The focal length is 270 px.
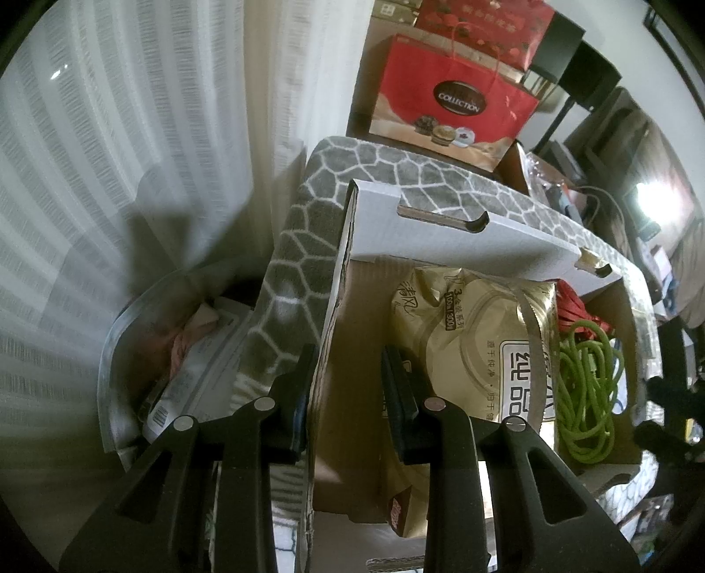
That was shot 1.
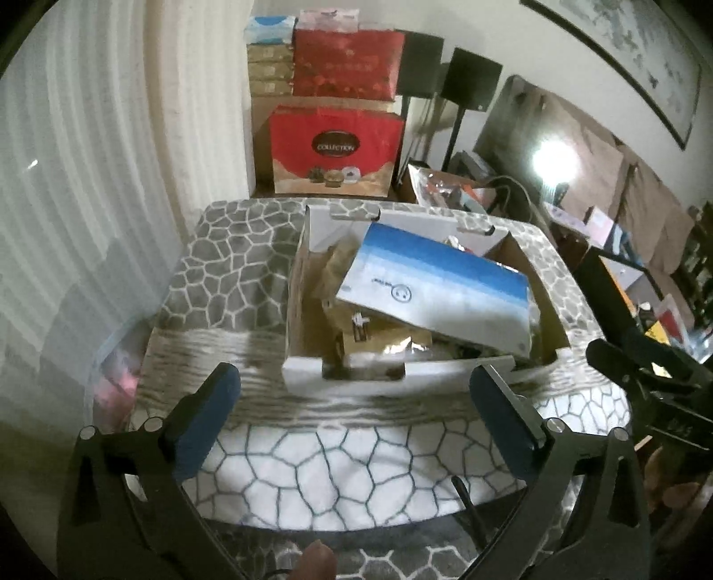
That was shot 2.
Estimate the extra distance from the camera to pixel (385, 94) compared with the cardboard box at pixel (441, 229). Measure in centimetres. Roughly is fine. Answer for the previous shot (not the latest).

about 30 cm

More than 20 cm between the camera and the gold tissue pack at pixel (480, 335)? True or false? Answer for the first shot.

false

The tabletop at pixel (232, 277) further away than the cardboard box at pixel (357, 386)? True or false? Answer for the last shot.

true

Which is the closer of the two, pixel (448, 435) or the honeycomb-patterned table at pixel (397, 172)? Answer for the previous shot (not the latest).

pixel (448, 435)

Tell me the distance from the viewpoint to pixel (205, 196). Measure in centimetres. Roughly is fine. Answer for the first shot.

about 29 cm

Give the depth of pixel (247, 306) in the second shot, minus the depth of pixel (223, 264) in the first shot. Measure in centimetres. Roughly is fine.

-14 cm

